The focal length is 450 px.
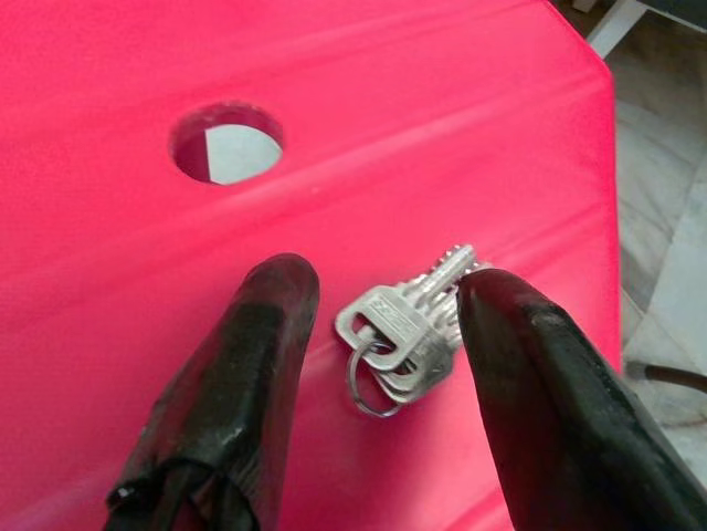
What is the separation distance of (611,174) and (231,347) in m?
0.152

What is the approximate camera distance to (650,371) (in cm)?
64.8

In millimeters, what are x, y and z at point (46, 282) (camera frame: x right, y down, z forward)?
(-72, 5, 106)

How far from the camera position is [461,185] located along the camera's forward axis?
141 millimetres

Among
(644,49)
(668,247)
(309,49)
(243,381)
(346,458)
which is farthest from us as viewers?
(644,49)

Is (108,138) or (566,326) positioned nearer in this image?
(566,326)

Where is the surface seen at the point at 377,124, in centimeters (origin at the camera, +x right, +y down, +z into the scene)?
(0.9, -4.4, 14.3)

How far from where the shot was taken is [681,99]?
0.910m

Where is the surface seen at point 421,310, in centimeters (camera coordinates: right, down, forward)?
(1.8, 1.3, 11.3)

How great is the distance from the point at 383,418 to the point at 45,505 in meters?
0.070

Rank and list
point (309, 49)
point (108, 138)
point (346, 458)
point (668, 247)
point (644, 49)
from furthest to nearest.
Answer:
point (644, 49), point (668, 247), point (309, 49), point (108, 138), point (346, 458)

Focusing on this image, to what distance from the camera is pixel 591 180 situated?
153mm

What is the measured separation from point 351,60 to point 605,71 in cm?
10.3

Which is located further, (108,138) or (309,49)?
(309,49)

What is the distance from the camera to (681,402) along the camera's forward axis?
0.651 metres

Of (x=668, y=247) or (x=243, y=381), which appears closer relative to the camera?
(x=243, y=381)

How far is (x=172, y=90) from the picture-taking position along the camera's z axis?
0.133 meters

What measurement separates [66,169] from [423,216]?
9.8cm

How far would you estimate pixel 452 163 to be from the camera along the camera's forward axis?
14.4cm

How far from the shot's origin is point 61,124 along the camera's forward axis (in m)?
0.121

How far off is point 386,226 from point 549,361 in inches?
2.90

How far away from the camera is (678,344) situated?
68.8 cm

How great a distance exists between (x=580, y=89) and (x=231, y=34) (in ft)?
0.416
